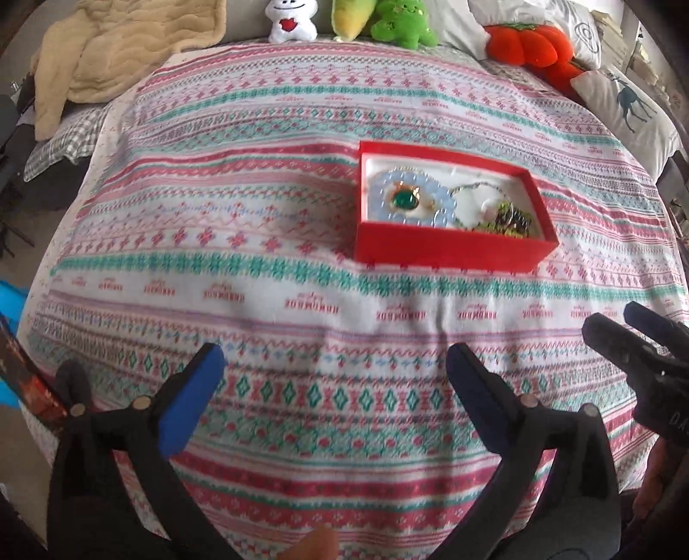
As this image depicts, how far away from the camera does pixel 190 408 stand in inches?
2.89

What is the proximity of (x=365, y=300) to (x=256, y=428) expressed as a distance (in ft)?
0.421

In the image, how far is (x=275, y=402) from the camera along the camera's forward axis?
0.167 meters

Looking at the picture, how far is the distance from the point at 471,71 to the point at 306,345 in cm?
54.2

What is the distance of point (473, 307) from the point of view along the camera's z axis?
0.667ft

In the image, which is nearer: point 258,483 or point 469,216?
point 258,483

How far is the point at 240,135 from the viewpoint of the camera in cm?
28.4

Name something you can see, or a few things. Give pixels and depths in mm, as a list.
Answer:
- red box (448, 252): 198 mm
- patterned blanket (301, 267): 206 mm

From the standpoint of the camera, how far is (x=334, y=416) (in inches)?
6.26

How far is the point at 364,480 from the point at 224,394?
0.118m

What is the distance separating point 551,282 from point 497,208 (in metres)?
0.103

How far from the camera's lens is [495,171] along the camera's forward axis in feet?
0.715

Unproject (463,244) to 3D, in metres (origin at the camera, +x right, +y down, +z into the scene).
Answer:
(0.100, -0.021, 0.186)

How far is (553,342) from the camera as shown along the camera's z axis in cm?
18.2

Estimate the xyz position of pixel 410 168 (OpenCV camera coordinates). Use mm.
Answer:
(71, -95, 224)

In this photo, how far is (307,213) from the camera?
9.14 inches

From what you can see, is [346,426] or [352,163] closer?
[346,426]

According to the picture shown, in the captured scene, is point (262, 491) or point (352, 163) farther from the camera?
point (352, 163)
